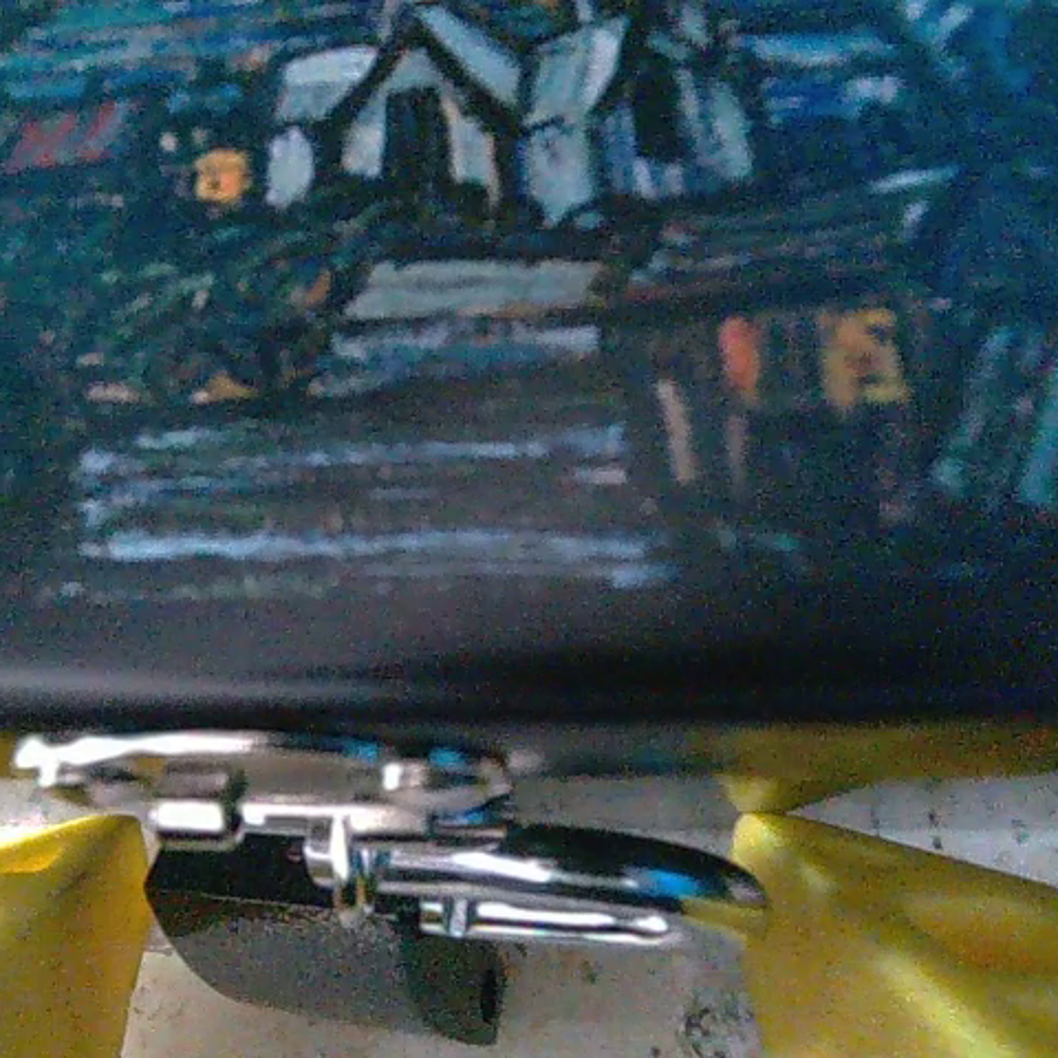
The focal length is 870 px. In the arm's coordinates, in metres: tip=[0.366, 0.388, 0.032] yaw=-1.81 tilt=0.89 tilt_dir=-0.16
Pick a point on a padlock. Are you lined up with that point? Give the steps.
Padlock: pixel (314, 970)
Going straight down, the gripper lands at: (437, 858)
Gap right in the picture: about -0.013 m
Gap up in the picture: about -0.011 m
Picture right, in the arm's axes = (cos(yaw), sin(yaw)) = (cos(-1.81), sin(-1.81)) = (-0.237, -0.972)
Picture up, in the arm's axes = (-sin(yaw), cos(yaw)) = (0.972, -0.237)
Move = gap right * picture right + gap up * picture up = -0.013 * (-0.237, -0.972) + (-0.011) * (0.972, -0.237) = (-0.008, 0.015) m
New position = tip + move = (0.366, 0.388) + (-0.008, 0.015) = (0.358, 0.403) m
Distance to move = sqrt((-0.008)^2 + 0.015^2) = 0.017 m
Lined up (within 0.02 m)? 0.017 < 0.02, so yes
